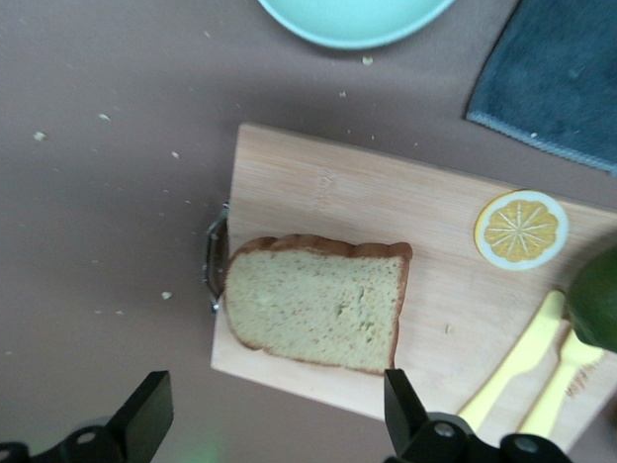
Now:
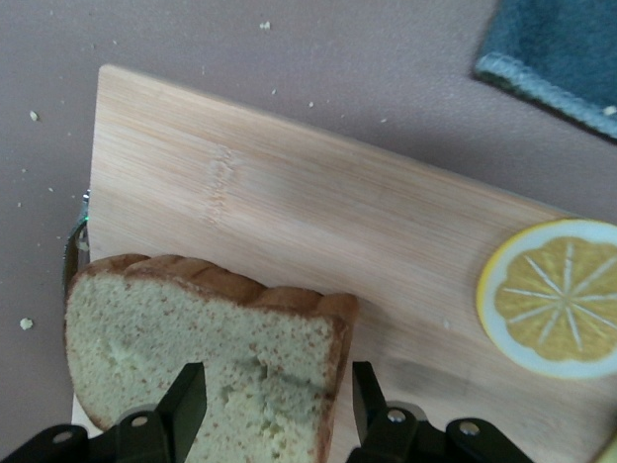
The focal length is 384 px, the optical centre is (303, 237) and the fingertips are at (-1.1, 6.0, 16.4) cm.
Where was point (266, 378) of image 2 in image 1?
[363, 296]
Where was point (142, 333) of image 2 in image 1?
[282, 283]
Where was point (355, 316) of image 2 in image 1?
[411, 253]
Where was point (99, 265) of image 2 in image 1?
[251, 246]
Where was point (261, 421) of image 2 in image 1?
[359, 322]
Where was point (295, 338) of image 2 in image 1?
[380, 270]
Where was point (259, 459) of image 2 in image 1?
[358, 344]
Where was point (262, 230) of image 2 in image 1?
[350, 213]
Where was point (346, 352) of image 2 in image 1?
[407, 274]
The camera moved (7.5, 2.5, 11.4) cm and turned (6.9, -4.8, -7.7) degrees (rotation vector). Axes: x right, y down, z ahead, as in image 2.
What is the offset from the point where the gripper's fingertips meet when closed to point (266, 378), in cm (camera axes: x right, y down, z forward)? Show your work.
In image 1: (363, 296)
Lens distortion: small
With the camera's turn undone = (363, 296) rotated by (-6.9, 4.8, 7.7) degrees = (386, 356)
Disparity in x = 386 − 266 = 120 px
Pixels from centre = 386 − 303 = 83 px
Depth = (focal length × move right − pixels from centre × move ahead) ÷ disparity = (384 × 7.5 − 83 × 11.4) ÷ 120 = (2880 − 946.2) ÷ 120 = 1933.8 ÷ 120 = 16.1 cm
Right of the camera = (x − centre x) × depth ÷ focal length = (266 − 303) × 16.1 ÷ 384 = -1.6 cm
Down from the camera = (y − centre y) × depth ÷ focal length = (378 − 237) × 16.1 ÷ 384 = 5.9 cm
From the fingertips = (right, down, depth) − fingertips = (-1.6, 5.9, 16.1) − (-1.1, 6.0, 16.4) = (-0.5, -0.1, -0.3) cm
Between the fingers? yes
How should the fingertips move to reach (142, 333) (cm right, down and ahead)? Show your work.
In image 1: (282, 283)
Lens distortion: small
With the camera's turn undone = (282, 283) rotated by (-6.9, 4.8, 7.7) degrees = (305, 329)
Disparity in x = 305 − 142 = 163 px
Pixels from centre = 305 − 303 = 2 px
Depth = (focal length × move right − pixels from centre × move ahead) ÷ disparity = (384 × 7.5 − 2 × 11.4) ÷ 163 = (2880 − 22.8) ÷ 163 = 2857.2 ÷ 163 = 17.5 cm
Right of the camera = (x − centre x) × depth ÷ focal length = (142 − 303) × 17.5 ÷ 384 = -7.3 cm
Down from the camera = (y − centre y) × depth ÷ focal length = (333 − 237) × 17.5 ÷ 384 = 4.4 cm
From the fingertips = (right, down, depth) − fingertips = (-7.3, 4.4, 17.5) − (-1.1, 6.0, 16.4) = (-6.2, -1.6, 1.1) cm
Between the fingers? no
